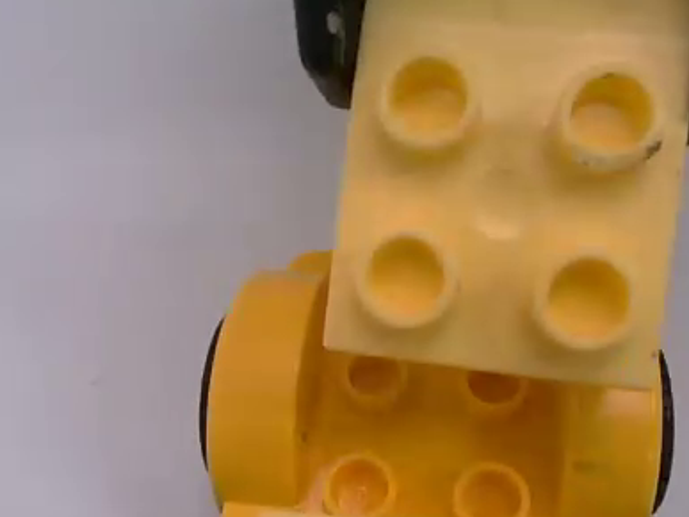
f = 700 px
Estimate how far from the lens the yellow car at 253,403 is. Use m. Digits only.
0.080
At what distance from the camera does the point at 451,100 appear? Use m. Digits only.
0.066
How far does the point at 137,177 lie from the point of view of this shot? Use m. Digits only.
0.154
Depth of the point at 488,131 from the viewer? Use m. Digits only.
0.064
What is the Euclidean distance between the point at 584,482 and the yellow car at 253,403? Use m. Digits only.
0.039
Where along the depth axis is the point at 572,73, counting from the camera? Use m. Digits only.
0.063
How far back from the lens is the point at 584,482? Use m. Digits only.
0.075
